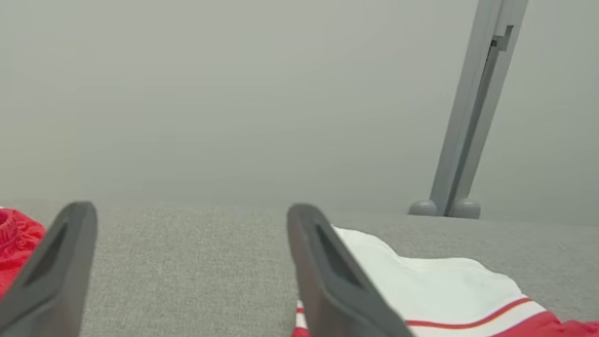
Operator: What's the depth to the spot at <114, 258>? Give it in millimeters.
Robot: 370 millimeters
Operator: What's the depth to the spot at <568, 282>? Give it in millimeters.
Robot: 412 millimeters
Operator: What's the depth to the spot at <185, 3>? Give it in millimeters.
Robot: 669 millimeters
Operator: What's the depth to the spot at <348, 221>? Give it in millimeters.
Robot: 479 millimeters
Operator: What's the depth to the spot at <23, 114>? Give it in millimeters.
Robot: 714 millimeters
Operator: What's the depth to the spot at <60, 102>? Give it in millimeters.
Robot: 710 millimeters
